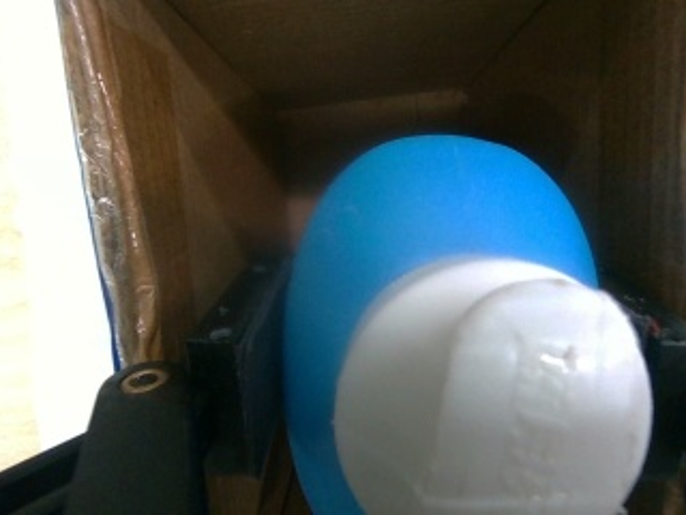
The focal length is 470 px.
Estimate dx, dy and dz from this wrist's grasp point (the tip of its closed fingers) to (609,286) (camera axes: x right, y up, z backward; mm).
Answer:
(28, 3, 35)

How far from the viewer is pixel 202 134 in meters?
0.116

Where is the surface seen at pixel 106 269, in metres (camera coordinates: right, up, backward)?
(-0.037, -0.002, -0.076)

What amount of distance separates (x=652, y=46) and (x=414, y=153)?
47 millimetres

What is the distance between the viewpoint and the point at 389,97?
0.738 ft

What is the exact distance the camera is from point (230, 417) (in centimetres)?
7.0

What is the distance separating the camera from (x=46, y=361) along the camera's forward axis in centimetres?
26.6

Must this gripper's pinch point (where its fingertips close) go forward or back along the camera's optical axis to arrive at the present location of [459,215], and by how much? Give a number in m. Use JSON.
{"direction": "back", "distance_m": 0.041}

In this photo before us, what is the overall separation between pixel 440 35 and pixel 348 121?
97 mm

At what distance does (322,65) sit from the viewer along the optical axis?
161 millimetres

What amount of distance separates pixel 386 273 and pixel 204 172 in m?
0.064

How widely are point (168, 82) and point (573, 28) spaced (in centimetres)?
9.3

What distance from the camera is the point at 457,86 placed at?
0.702 ft

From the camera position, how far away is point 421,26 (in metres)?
0.132

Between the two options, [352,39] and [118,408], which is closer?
[118,408]

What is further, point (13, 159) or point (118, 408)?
point (13, 159)

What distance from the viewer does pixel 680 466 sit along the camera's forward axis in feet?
0.226

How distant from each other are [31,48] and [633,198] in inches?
11.11

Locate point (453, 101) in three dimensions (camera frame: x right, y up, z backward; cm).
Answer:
(5.5, 7.7, -22.6)

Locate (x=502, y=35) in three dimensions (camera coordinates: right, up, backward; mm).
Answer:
(48, 67, -137)

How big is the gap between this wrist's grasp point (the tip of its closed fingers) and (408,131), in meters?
0.140

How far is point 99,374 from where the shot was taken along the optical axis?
0.262 m

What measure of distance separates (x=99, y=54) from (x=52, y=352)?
24.2 centimetres

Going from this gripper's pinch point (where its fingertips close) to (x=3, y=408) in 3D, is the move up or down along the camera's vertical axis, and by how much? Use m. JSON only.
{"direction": "down", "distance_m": 0.077}

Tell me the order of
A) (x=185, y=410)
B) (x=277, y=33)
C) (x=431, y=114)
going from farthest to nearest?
1. (x=431, y=114)
2. (x=277, y=33)
3. (x=185, y=410)

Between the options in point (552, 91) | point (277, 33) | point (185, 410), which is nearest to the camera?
point (185, 410)
